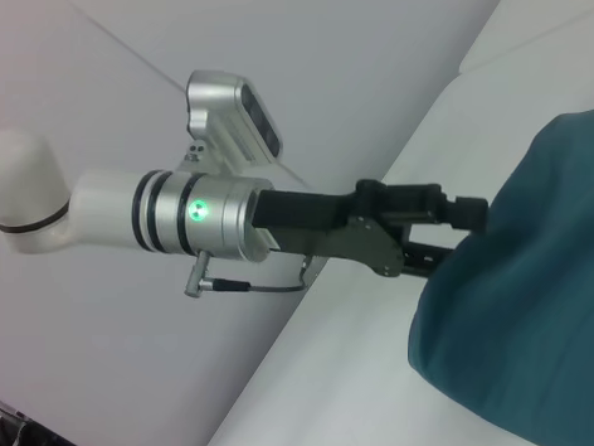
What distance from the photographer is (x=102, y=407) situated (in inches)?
33.31

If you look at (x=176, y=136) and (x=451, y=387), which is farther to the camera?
(x=176, y=136)

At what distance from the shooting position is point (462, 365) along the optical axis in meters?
0.463

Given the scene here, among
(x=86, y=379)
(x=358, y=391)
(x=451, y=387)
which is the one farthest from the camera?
(x=86, y=379)

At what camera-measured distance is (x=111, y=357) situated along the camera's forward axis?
857mm

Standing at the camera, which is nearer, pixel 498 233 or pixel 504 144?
pixel 498 233

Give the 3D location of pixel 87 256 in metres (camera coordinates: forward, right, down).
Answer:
(0.863, -0.232, 0.037)

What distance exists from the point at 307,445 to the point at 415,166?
0.346 m

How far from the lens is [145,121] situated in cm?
89.3

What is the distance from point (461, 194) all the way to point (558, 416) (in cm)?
32.2

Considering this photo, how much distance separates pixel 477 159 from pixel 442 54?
0.342 metres

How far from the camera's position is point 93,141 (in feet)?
2.874

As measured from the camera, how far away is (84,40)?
878mm

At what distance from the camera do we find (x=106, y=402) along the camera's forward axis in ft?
2.781

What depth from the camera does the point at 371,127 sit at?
962 mm

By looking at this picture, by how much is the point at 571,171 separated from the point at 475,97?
1.051 ft

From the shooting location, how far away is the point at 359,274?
0.759 metres

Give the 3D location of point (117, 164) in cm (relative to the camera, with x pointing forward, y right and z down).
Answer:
(88.2, -20.3, -6.6)

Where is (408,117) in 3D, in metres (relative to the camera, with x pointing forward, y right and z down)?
(0.973, 0.143, -0.135)

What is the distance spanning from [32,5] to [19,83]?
0.088 m

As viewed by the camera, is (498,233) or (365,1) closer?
(498,233)

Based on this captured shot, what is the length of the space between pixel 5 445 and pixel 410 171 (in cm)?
130.6

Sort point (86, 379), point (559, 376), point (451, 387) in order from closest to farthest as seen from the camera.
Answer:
point (559, 376)
point (451, 387)
point (86, 379)
